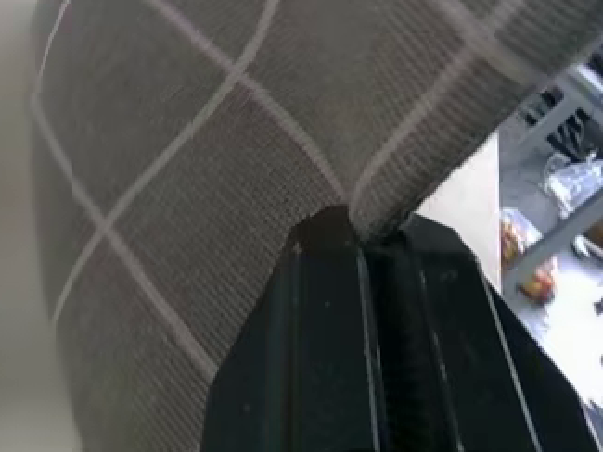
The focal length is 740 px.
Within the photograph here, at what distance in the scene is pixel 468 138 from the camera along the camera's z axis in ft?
0.256

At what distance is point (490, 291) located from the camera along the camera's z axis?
0.071 meters

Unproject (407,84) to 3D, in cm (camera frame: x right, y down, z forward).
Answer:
(1.2, -1.6, 8.1)

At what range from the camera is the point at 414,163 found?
3.15 inches

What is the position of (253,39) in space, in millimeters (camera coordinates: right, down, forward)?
(-8, -30, 115)

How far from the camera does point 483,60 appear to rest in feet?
0.244

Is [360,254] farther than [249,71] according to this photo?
No

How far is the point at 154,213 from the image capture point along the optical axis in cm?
13.0

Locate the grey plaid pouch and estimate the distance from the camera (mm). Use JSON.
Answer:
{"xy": [256, 91], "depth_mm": 114}

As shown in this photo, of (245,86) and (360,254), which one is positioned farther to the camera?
(245,86)

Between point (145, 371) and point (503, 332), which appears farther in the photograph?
point (145, 371)

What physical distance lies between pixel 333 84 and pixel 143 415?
6.5cm

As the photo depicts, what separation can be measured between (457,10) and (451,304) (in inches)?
1.23

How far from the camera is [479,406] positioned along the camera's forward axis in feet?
0.200

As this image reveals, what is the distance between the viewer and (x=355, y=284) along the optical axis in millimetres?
71

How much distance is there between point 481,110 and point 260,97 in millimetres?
46

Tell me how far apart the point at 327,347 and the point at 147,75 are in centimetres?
8.9

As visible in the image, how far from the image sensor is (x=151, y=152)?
0.134 meters
